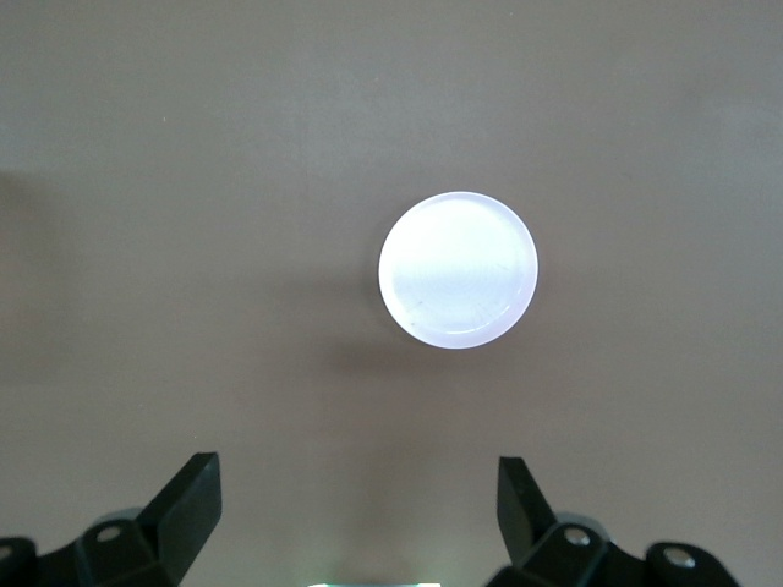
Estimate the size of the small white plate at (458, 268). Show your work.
Physical size ≈ 18.6 cm
Edge pixels: (378, 270), (537, 270)
Size in the image = 537 - 378 = 159 px
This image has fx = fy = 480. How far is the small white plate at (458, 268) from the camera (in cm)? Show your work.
Distance from the camera = focal length * physical size / size in the image = 480 * 18.6 / 159 = 56.2 cm
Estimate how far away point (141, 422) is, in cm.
60.4
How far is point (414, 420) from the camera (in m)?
0.610
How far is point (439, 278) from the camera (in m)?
0.569
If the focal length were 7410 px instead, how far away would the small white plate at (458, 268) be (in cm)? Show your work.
Distance from the camera = focal length * physical size / size in the image = 7410 * 18.6 / 159 = 866.8 cm
